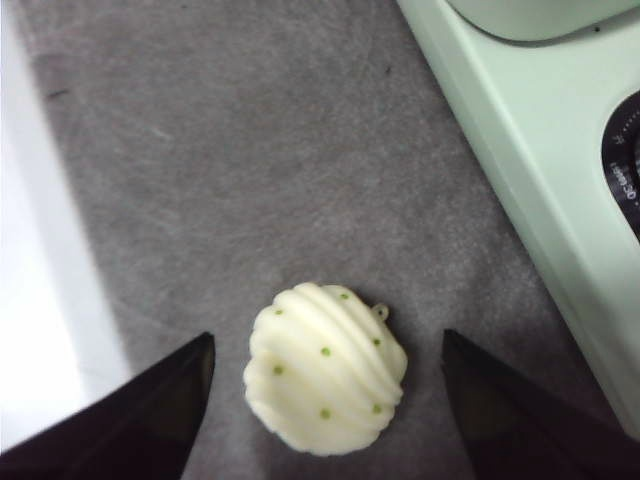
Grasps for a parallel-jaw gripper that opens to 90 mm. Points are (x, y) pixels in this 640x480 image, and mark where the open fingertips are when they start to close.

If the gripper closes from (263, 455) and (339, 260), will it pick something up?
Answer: Yes

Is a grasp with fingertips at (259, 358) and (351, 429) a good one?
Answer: No

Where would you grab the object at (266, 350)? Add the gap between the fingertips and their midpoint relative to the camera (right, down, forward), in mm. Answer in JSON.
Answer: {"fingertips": [[220, 354], [433, 370]], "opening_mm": 78, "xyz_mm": [0, 46, 166]}

